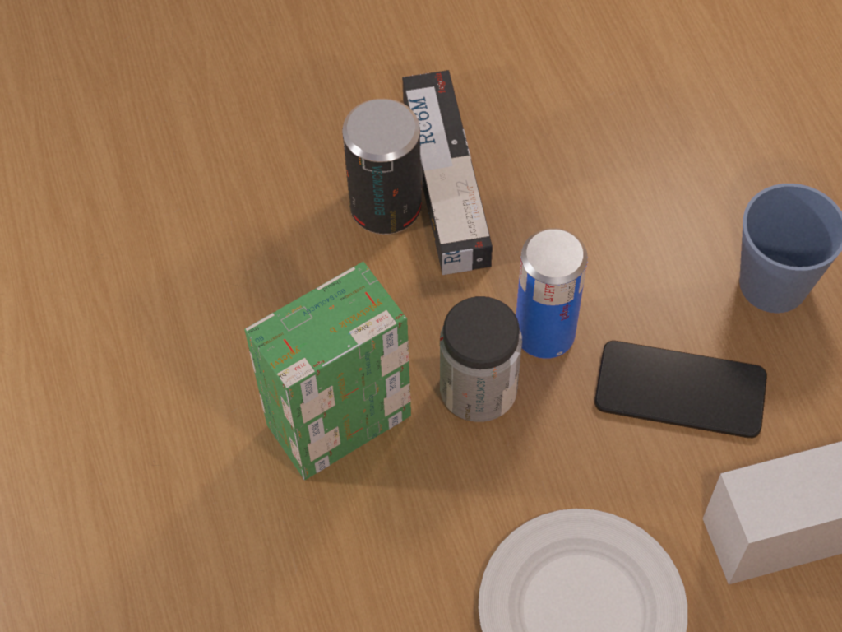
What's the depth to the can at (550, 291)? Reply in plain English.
The can at (550, 291) appears at a camera distance of 4.0 feet.
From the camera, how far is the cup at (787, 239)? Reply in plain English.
From where the picture was taken, the cup at (787, 239) is about 4.4 feet away.
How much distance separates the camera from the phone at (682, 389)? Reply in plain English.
The distance from the camera to the phone at (682, 389) is 4.2 feet.
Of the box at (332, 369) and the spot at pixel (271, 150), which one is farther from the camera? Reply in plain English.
Of the spot at pixel (271, 150) and the box at (332, 369), the one sitting further away is the spot at pixel (271, 150).
